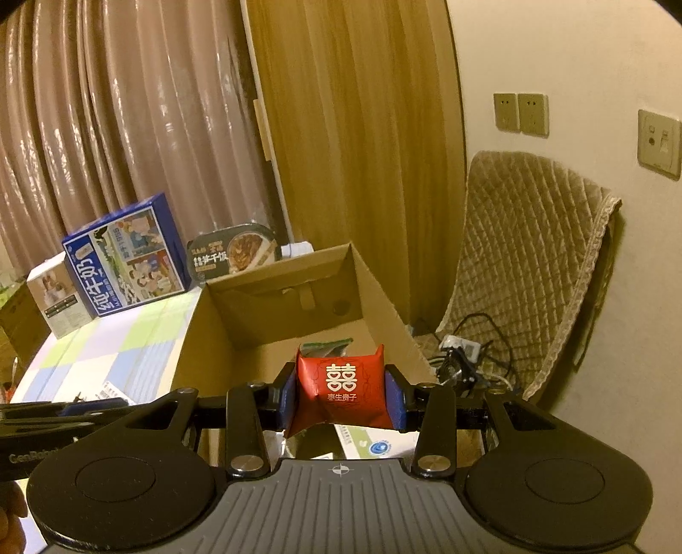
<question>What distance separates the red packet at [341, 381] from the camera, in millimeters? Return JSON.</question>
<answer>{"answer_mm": 121}</answer>
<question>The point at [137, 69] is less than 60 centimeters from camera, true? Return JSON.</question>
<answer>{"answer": false}</answer>
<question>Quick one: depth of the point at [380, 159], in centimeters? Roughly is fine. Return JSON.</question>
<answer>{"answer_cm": 73}</answer>
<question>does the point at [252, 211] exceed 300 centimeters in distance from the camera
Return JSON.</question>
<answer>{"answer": false}</answer>
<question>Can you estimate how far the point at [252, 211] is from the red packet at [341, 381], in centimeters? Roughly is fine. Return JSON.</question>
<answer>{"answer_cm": 150}</answer>
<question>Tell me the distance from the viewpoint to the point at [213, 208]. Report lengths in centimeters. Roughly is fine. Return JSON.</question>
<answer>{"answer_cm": 146}</answer>
